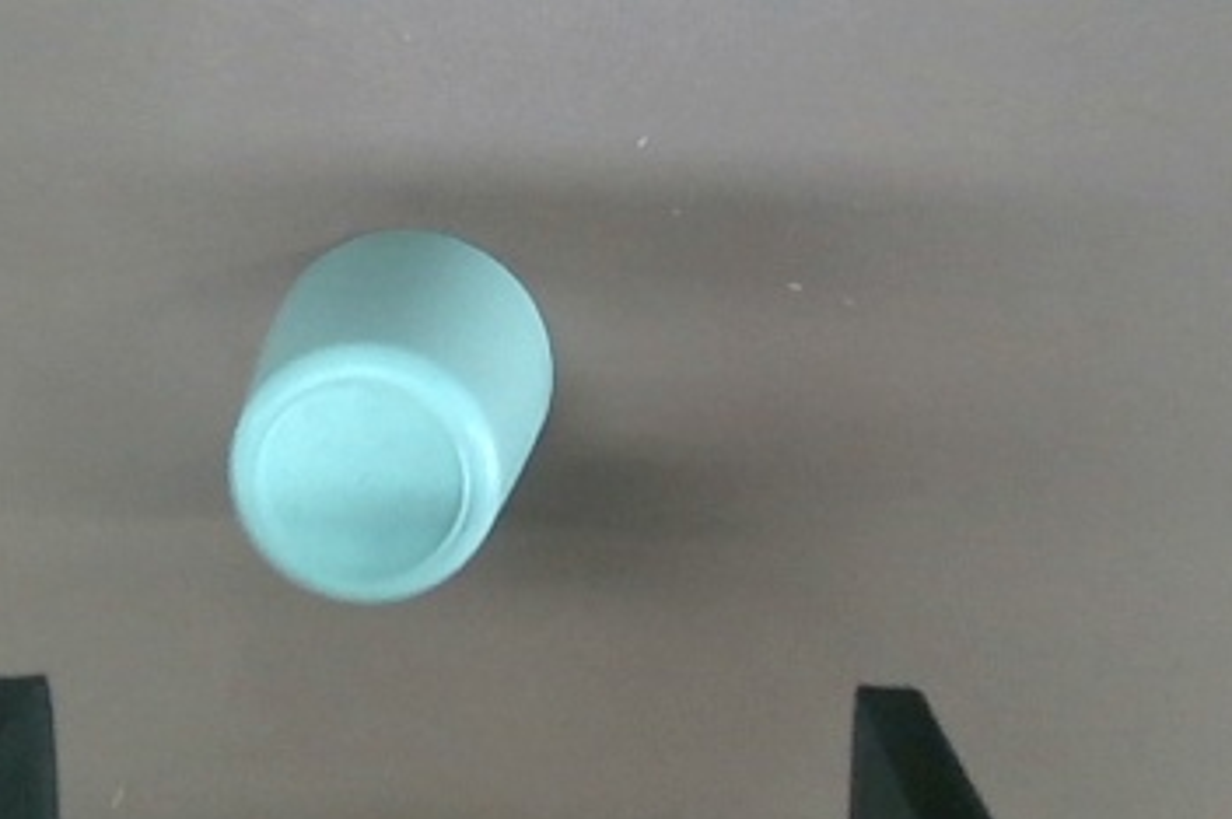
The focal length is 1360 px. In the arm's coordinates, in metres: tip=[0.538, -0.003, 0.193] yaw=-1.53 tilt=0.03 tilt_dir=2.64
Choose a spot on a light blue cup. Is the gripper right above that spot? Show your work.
Light blue cup: pixel (397, 404)
Spot straight below the gripper: (514, 400)
Gap right in the picture ≈ -0.023 m
Gap up in the picture ≈ 0.008 m
Picture right, in the arm's axes = (cos(yaw), sin(yaw)) = (cos(-1.53), sin(-1.53)) = (0.041, -0.999)
Picture up, in the arm's axes = (-sin(yaw), cos(yaw)) = (0.999, 0.041)
Move = gap right · picture right + gap up · picture up = -0.023 · (0.041, -0.999) + 0.008 · (0.999, 0.041) = (0.007, 0.023) m
Goal = tip + move = (0.538, -0.003) + (0.007, 0.023) = (0.545, 0.020) m
Distance to move = √(0.007² + 0.023²) = 0.024 m
Lined up (within 0.02 m)? 0.024 ≥ 0.02, so no
